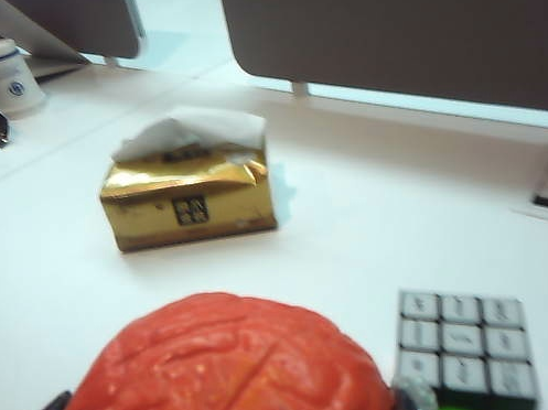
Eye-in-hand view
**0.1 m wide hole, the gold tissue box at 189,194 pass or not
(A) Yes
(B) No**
(A)

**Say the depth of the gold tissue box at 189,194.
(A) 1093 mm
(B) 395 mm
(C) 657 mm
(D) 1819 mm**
(B)

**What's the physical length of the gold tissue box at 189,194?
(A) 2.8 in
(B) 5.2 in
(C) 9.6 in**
(B)

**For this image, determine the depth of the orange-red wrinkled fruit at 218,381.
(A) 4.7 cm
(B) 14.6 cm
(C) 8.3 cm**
(C)

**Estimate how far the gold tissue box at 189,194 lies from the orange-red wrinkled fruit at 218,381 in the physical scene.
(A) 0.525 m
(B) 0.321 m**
(B)

